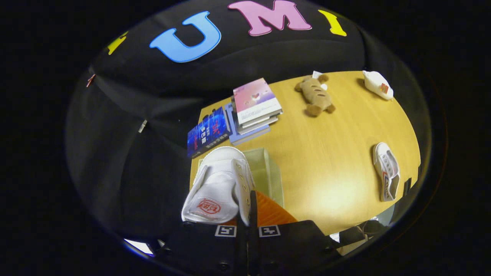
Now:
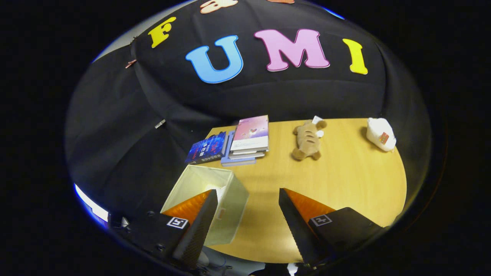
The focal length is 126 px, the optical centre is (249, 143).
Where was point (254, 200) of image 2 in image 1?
[287, 169]
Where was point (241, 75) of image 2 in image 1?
[221, 45]
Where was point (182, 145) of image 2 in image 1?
[175, 139]
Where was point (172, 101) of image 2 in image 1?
[148, 96]
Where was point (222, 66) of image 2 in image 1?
[197, 42]
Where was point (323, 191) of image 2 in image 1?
[351, 143]
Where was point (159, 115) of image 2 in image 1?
[139, 118]
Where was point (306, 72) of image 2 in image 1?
[290, 34]
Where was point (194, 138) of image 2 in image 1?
[186, 127]
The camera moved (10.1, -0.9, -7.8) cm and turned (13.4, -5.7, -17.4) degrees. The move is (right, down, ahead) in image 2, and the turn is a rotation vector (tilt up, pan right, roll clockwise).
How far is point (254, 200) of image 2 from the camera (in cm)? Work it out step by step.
In image 1: (287, 169)
Lens distortion: too large to triangulate
Estimated depth ≈ 41.3 cm
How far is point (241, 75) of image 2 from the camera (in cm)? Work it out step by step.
In image 1: (221, 45)
Lens distortion: too large to triangulate
Estimated depth ≈ 59.5 cm
